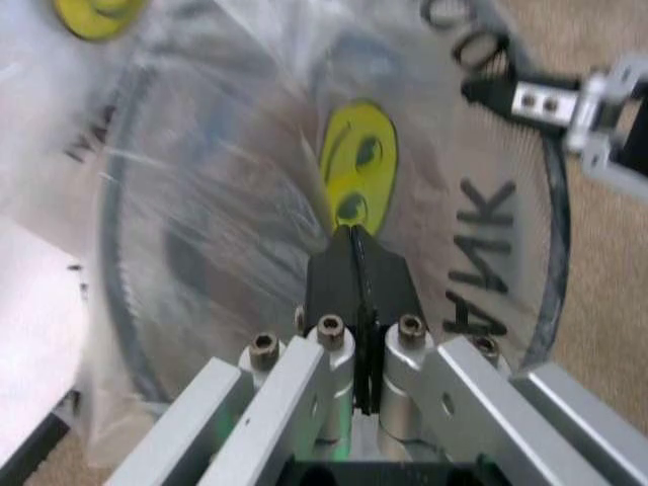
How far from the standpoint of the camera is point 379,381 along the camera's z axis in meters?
0.098

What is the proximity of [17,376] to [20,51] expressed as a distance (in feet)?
1.103

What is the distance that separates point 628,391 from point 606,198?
0.204m

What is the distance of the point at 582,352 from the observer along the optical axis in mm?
425

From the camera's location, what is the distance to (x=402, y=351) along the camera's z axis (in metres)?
0.086

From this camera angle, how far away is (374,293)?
10.4 centimetres

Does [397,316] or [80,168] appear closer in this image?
[397,316]

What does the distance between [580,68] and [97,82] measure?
697mm

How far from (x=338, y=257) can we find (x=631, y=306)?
51.2cm

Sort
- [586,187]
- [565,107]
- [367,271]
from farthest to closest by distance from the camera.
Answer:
[586,187] > [565,107] > [367,271]

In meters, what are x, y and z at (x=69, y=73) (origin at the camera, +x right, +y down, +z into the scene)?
(-0.187, -0.094, 0.241)

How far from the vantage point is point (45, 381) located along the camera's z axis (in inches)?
17.09

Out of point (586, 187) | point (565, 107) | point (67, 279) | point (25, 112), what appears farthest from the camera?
point (586, 187)

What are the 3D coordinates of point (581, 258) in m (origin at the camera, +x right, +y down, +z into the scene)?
(0.367, 0.017, 0.460)

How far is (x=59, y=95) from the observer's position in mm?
241

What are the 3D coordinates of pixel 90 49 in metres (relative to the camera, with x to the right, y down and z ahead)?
(-0.175, -0.110, 0.246)

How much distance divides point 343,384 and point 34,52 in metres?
0.273

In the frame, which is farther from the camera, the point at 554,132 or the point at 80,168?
the point at 80,168

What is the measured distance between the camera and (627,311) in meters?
0.430

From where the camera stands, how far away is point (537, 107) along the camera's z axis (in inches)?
6.49

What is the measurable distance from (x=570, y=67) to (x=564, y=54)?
0.024 m

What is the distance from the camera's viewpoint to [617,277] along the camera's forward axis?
44.5 centimetres

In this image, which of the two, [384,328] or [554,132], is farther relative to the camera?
[554,132]
